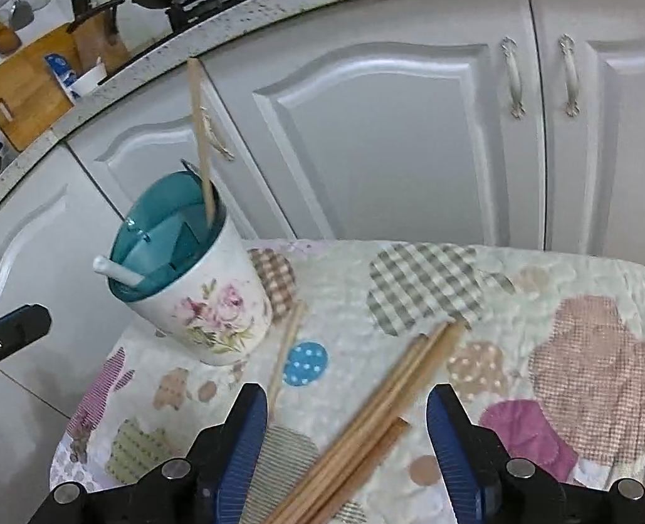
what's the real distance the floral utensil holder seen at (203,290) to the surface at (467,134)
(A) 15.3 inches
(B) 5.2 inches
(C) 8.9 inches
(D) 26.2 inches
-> (A)
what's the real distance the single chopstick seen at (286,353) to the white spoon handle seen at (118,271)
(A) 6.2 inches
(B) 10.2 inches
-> (A)
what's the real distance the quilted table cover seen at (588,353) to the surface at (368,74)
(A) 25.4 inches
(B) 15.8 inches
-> (B)
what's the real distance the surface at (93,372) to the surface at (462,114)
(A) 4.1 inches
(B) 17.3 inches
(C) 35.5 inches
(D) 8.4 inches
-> (C)
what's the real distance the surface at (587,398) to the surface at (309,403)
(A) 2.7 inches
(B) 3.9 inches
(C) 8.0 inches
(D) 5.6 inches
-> (C)
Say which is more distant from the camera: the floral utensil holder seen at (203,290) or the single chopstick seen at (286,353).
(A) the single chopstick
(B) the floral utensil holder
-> (A)
